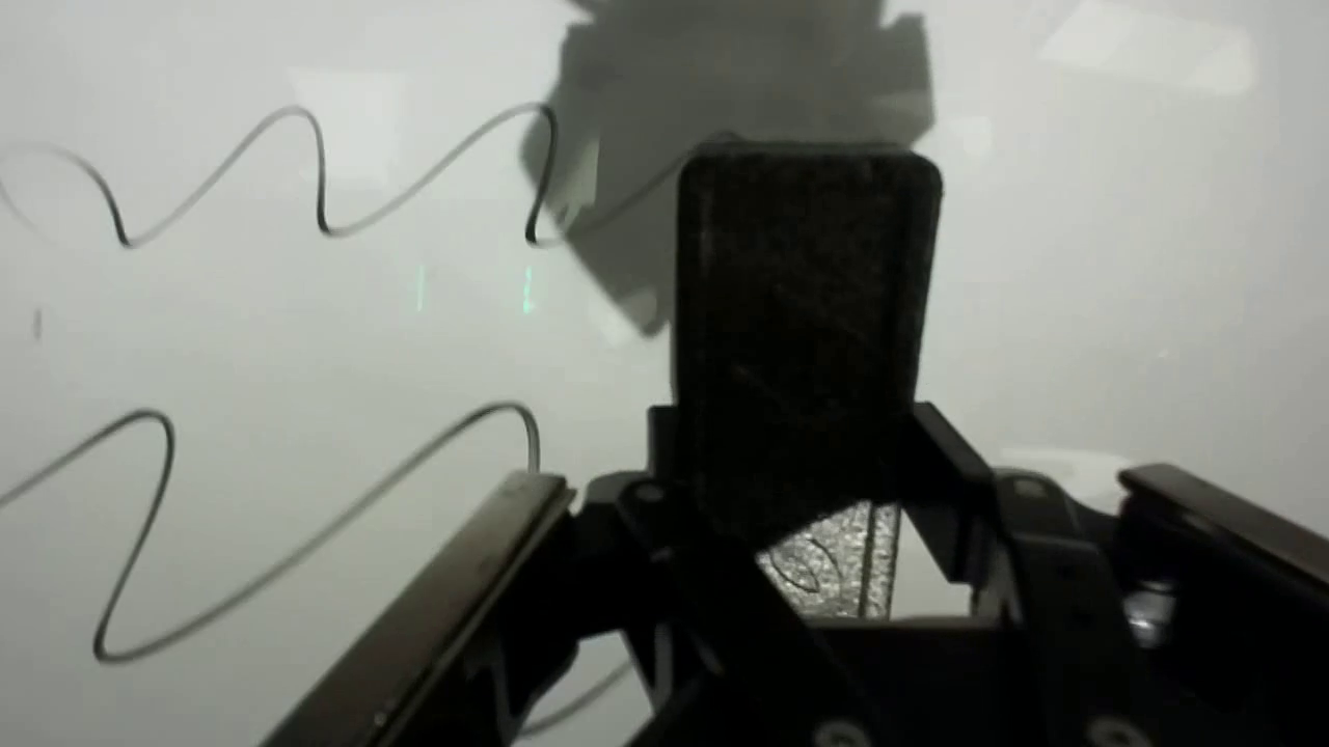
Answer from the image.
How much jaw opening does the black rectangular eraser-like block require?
4.8 centimetres
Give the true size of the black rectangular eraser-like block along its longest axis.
7.6 centimetres
